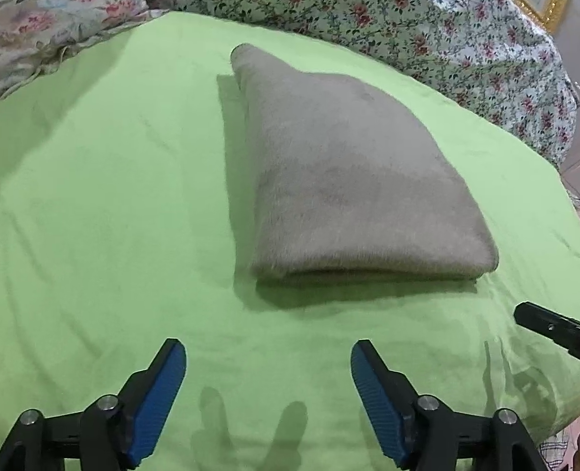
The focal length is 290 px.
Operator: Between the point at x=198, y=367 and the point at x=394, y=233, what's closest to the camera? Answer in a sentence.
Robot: The point at x=198, y=367 is closer.
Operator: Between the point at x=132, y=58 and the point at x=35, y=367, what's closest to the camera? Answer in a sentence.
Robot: The point at x=35, y=367 is closer.
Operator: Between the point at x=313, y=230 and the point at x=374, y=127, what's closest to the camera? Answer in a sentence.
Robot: The point at x=313, y=230 is closer.
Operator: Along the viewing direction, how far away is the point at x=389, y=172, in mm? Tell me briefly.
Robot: Somewhere near 209 millimetres.
